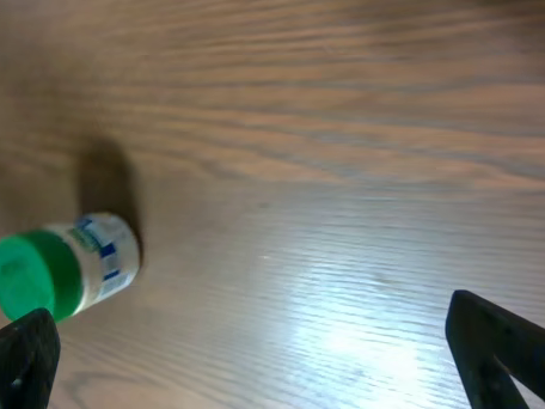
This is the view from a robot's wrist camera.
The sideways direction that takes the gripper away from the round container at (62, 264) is right.
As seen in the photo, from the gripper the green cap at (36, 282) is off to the left.
